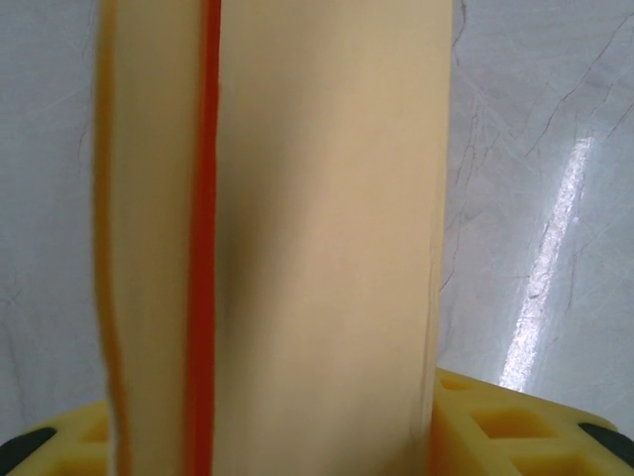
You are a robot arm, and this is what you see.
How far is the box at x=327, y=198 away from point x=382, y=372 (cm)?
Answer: about 3 centimeters
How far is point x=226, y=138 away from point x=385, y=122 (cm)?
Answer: about 3 centimeters
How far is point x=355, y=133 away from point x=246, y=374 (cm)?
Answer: about 4 centimeters
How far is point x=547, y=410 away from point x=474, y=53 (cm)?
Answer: about 15 centimeters
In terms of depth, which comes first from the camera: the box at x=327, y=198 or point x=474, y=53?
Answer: the box at x=327, y=198
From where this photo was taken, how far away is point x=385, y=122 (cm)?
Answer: about 7 centimeters
